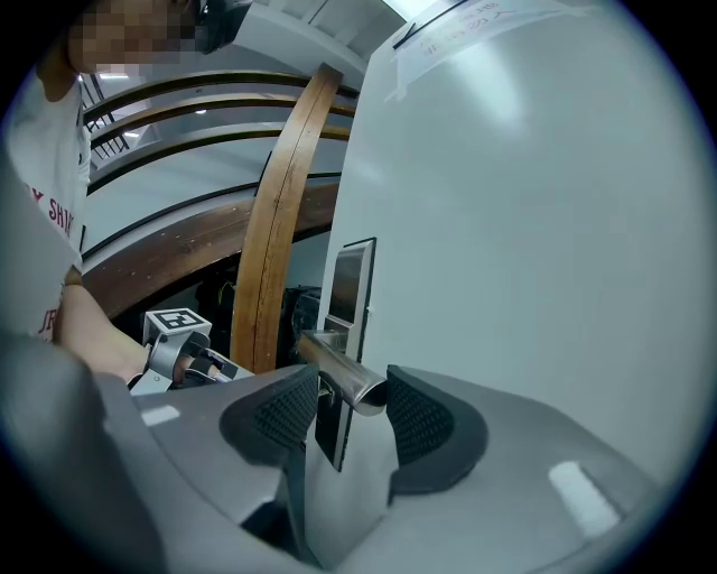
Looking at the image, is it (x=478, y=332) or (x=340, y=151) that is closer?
(x=478, y=332)

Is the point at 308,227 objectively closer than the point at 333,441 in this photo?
No

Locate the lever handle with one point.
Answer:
(336, 370)

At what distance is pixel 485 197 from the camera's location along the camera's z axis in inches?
3.81

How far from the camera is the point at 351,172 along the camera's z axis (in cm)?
28.0

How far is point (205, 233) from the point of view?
49.1 centimetres

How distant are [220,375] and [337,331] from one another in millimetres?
141

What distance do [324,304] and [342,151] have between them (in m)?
2.999

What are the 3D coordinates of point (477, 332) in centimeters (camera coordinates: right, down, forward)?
(7.8, 3.0, 9.4)

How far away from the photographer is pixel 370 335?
0.585ft

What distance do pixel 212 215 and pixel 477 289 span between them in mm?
789

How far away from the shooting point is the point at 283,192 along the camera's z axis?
52.5 centimetres

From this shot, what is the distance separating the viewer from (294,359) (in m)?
1.071

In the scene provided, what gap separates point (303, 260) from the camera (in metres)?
1.966

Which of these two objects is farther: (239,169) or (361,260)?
(239,169)

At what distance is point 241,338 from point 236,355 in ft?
0.204

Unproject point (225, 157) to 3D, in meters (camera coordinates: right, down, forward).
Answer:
(-1.550, -1.519, 1.418)

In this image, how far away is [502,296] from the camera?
0.085 m
